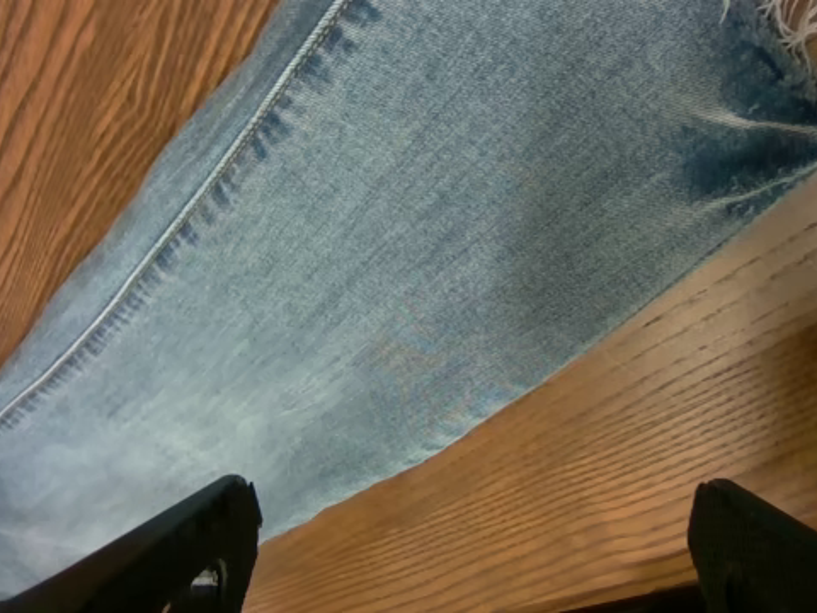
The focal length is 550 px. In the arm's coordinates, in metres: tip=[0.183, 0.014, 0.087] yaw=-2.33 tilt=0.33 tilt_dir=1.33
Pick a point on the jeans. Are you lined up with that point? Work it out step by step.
Jeans: at (462, 169)
Where the gripper would land: (562, 254)
Gap right in the image ~ -0.033 m
Gap up in the image ~ 0.022 m
Image right, in the arm's axes = (cos(yaw), sin(yaw)) = (cos(-2.33), sin(-2.33)) = (-0.688, -0.725)
Image up, in the arm's axes = (-sin(yaw), cos(yaw)) = (0.725, -0.688)
Move = gap right * image right + gap up * image up = -0.033 * (-0.688, -0.725) + 0.022 * (0.725, -0.688) = (0.039, 0.009) m
New position = tip + move = (0.183, 0.014) + (0.039, 0.009) = (0.222, 0.023) m
Distance to move = sqrt(0.039**2 + 0.009**2) = 0.040 m
Lined up (within 0.02 m)? 0.040 >= 0.02, so no
